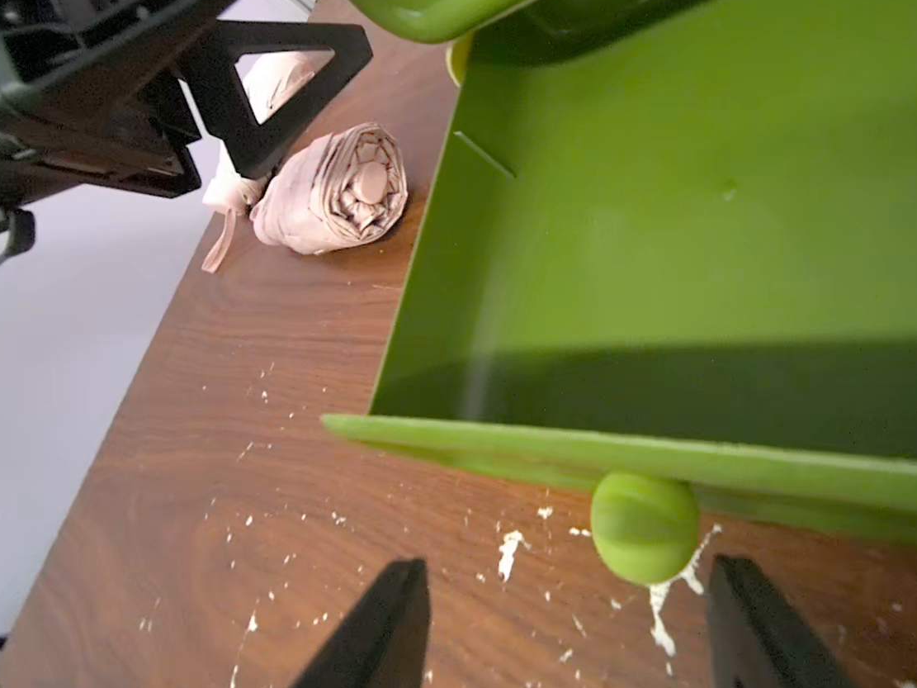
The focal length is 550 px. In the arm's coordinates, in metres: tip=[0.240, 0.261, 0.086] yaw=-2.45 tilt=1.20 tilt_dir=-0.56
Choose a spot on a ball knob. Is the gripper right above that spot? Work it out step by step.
Ball knob: at (642, 526)
Going straight down, the gripper lands at: (718, 628)
Error right in the image ≈ 0.009 m (as if seen from straight overhead; perspective puts the point's pixel left of the landing spot)
Error up in the image ≈ 0.013 m
Image right, in the arm's axes = (cos(yaw), sin(yaw)) = (cos(-2.45), sin(-2.45)) = (-0.770, -0.638)
Image up, in the arm's axes = (-sin(yaw), cos(yaw)) = (0.638, -0.770)
Move = error right × image right + error up × image up = 0.009 × (-0.770, -0.638) + 0.013 × (0.638, -0.770) = (0.001, -0.016) m
New position = tip + move = (0.240, 0.261) + (0.001, -0.016) = (0.241, 0.245) m
Distance to move = √(0.001² + (-0.016)²) = 0.016 m
Lined up (within 0.02 m)? 0.016 < 0.02, so yes
